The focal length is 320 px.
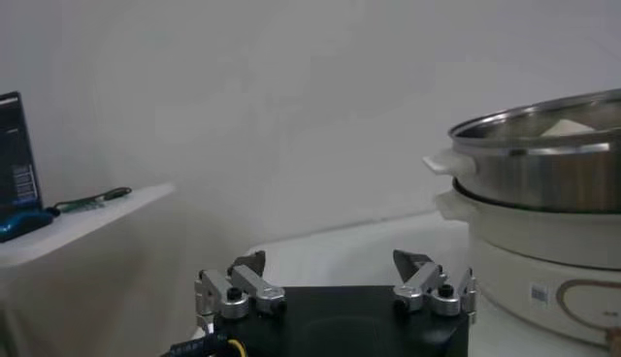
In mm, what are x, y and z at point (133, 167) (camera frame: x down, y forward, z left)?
(-35, 798, 454)

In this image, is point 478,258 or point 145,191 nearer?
point 478,258

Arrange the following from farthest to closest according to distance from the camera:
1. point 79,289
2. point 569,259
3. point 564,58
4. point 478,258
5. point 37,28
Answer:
point 79,289 > point 37,28 > point 564,58 > point 478,258 > point 569,259

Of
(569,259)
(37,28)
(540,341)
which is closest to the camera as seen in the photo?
(569,259)

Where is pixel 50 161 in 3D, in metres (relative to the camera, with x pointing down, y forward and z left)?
(-0.051, 0.815, 0.679)

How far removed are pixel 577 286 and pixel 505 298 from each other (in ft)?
0.282

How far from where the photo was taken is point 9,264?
14.66 inches

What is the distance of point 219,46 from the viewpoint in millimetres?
708

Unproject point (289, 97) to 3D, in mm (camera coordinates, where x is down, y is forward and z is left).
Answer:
(-190, 721, 54)

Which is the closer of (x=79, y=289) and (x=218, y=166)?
(x=218, y=166)

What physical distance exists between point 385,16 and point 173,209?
2.218 ft

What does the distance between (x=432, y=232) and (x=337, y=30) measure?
468 mm

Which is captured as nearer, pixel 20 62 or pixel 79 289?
pixel 20 62

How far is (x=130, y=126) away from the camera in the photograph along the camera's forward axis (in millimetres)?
773

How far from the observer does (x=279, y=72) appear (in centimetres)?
71.0

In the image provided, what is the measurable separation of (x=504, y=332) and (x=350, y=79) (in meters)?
0.540

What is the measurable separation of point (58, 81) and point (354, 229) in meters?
0.796

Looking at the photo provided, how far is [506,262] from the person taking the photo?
359 mm

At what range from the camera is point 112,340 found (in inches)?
37.04

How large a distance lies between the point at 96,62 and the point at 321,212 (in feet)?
2.099

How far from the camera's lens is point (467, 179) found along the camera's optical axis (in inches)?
15.30

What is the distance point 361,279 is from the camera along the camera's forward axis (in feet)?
1.757

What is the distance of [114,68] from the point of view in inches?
29.18
